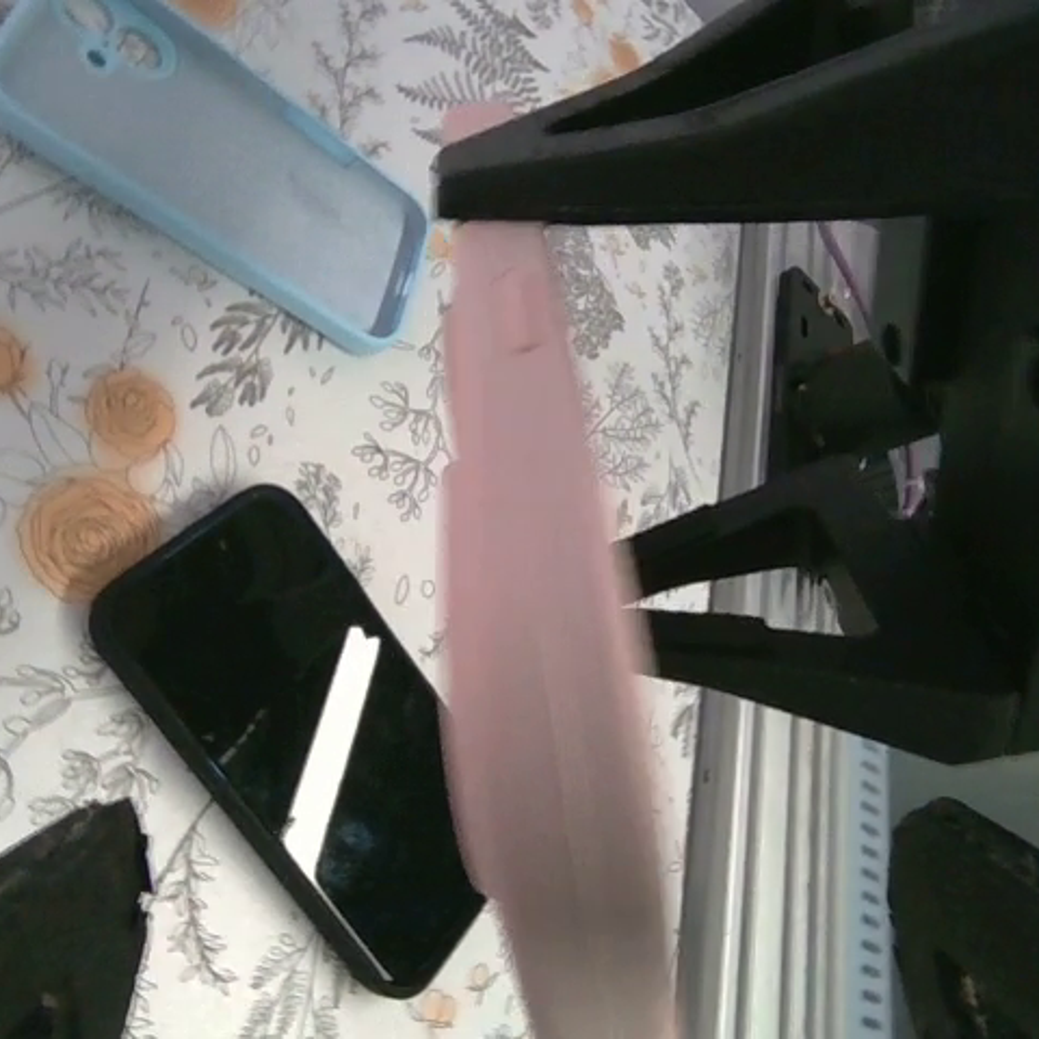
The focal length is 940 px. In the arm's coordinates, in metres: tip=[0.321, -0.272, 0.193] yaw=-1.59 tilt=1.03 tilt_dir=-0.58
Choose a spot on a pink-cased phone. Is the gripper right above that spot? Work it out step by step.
Pink-cased phone: pixel (550, 773)
Going straight down, the gripper lands at: (517, 855)
Offset right in the image ≈ -0.005 m (measured parallel to the ground, though from here the point appears right of the landing spot)
Offset up in the image ≈ 0.007 m
Image right, in the arm's axes = (cos(yaw), sin(yaw)) = (cos(-1.59), sin(-1.59)) = (-0.019, -1.000)
Image up, in the arm's axes = (-sin(yaw), cos(yaw)) = (1.000, -0.019)
Move = offset right × image right + offset up × image up = -0.005 × (-0.019, -1.000) + 0.007 × (1.000, -0.019) = (0.007, 0.005) m
Goal = tip + move = (0.321, -0.272) + (0.007, 0.005) = (0.328, -0.267) m
Distance to move = √(0.007² + 0.005²) = 0.009 m
Lined up (within 0.02 m)? 0.009 < 0.02, so yes
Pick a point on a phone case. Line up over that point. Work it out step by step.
Phone case: pixel (115, 87)
Going straight down, the gripper lands at: (517, 855)
Offset right in the image ≈ -0.014 m
Offset up in the image ≈ 0.239 m
Image right, in the arm's axes = (cos(yaw), sin(yaw)) = (cos(-1.59), sin(-1.59)) = (-0.019, -1.000)
Image up, in the arm's axes = (-sin(yaw), cos(yaw)) = (1.000, -0.019)
Move = offset right × image right + offset up × image up = -0.014 × (-0.019, -1.000) + 0.239 × (1.000, -0.019) = (0.239, 0.009) m
Goal = tip + move = (0.321, -0.272) + (0.239, 0.009) = (0.560, -0.263) m
Distance to move = √(0.239² + 0.009²) = 0.239 m
Lined up already (within 0.02 m)? 0.239 ≥ 0.02, so no
